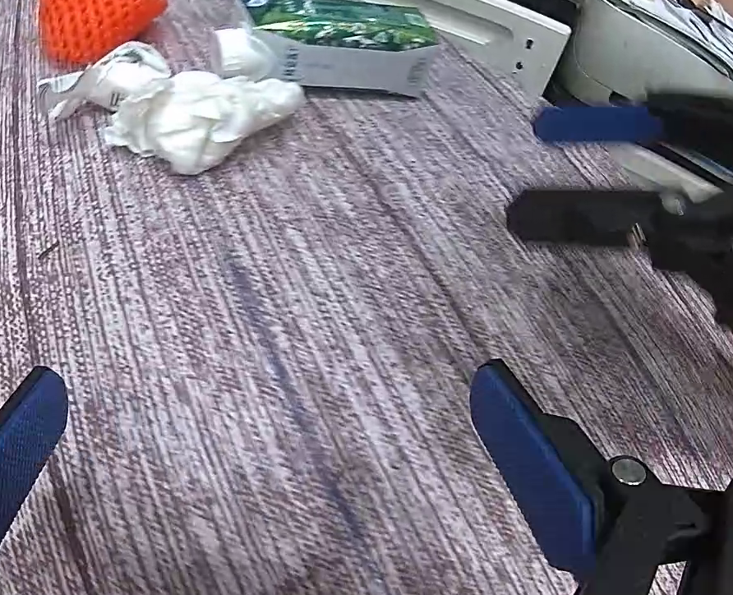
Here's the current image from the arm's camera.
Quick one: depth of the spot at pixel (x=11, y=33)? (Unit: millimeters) 250 mm.
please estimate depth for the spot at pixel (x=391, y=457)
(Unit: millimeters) 173 mm.
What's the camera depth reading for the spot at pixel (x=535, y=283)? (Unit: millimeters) 242 mm.
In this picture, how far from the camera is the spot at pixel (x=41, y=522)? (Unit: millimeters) 122 mm.
